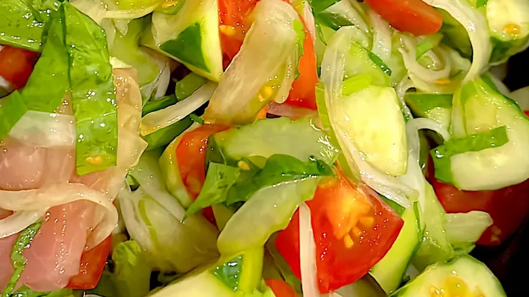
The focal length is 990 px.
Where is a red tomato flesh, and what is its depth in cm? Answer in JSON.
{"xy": [342, 232], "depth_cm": 24.8}
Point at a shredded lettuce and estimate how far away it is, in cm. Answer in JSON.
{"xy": [90, 92], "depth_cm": 25.0}
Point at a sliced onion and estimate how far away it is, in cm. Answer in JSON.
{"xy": [310, 273], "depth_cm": 24.5}
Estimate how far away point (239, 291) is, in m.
0.233
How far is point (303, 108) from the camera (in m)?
0.267
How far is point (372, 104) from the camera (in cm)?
26.3
